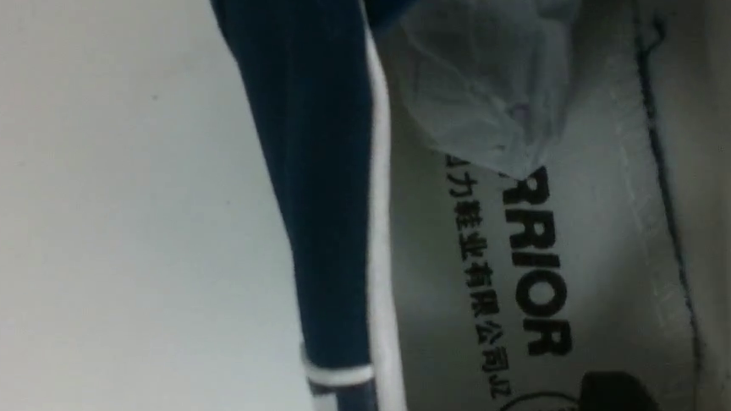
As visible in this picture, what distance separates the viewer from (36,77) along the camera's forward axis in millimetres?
158

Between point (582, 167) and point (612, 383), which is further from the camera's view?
point (582, 167)

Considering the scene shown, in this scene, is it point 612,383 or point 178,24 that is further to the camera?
point 178,24

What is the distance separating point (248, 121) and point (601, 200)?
0.237 ft

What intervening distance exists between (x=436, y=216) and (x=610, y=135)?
0.04m

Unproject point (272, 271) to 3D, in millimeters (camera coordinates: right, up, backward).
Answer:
(-20, -14, -164)

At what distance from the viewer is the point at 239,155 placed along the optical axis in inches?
6.26

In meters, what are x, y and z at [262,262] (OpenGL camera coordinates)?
(-0.022, -0.012, -0.164)

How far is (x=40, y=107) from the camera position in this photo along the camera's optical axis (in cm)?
16.0

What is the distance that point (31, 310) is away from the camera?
170 millimetres

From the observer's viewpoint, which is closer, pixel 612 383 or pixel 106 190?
pixel 612 383

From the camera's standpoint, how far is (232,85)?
0.16 m

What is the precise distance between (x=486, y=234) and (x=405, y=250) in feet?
0.05

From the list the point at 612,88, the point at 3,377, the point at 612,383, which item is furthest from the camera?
the point at 3,377

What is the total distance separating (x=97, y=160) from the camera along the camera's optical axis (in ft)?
0.53

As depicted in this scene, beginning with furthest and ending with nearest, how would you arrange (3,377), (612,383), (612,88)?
(3,377) > (612,88) > (612,383)

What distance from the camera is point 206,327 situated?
6.62 inches

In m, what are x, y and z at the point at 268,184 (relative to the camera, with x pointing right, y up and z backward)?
(-0.020, 0.004, -0.160)

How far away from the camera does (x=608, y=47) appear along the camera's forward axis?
142 mm

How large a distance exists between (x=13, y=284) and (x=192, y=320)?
0.126 ft

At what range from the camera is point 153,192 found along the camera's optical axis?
6.37 inches

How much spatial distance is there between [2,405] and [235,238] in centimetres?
6.8
